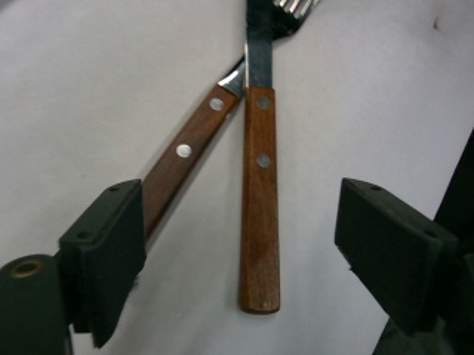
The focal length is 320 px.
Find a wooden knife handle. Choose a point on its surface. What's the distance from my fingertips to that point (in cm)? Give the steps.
Where the fingertips would meet: pixel (243, 199), depth ≈ 11.4 cm
Wooden knife handle: pixel (261, 243), depth ≈ 13.0 cm
Forward = object depth − fingertip depth = 13.0 − 11.4 = 1.6 cm
Right of the fingertips ≈ 0.9 cm
Down from the fingertips ≈ 1.9 cm
Straight-line distance = √(forward² + right² + down²) = √(1.6² + 0.9² + 1.9²) = 2.6 cm
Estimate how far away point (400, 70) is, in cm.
17.9
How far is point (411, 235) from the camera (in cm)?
7.0
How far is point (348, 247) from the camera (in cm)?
9.6
